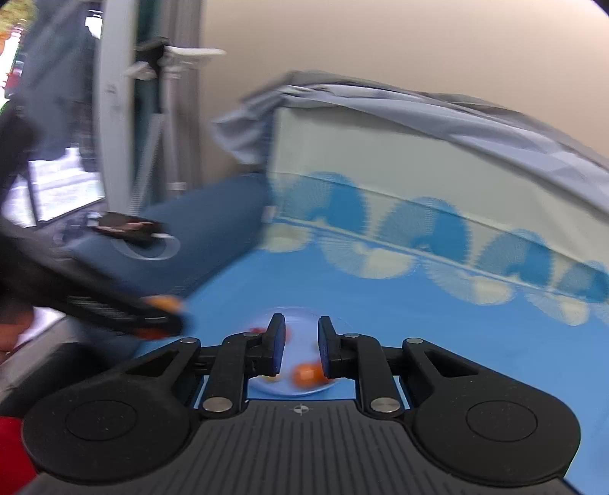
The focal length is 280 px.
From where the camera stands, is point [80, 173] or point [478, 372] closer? point [478, 372]
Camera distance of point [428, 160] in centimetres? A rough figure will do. 69 centimetres
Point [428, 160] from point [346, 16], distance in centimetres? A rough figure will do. 59 centimetres
